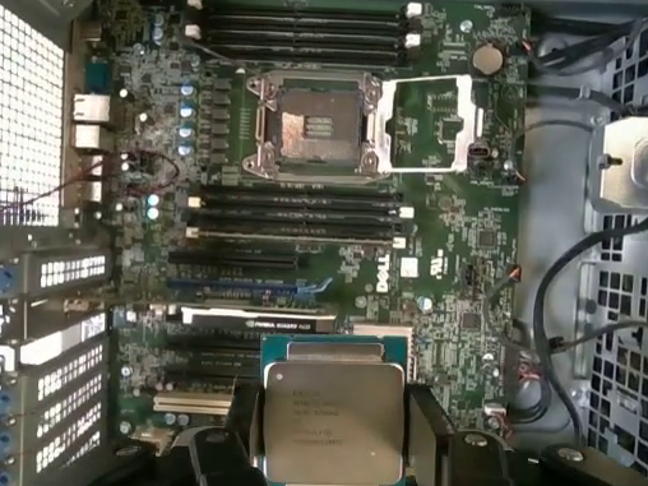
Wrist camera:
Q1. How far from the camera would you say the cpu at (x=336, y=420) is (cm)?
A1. Around 15.6cm

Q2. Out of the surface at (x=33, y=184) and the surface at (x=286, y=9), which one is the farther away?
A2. The surface at (x=286, y=9)

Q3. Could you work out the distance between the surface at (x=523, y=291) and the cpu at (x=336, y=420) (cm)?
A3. Around 26.6cm

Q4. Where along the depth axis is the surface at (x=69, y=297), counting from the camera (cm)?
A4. Around 28.9cm

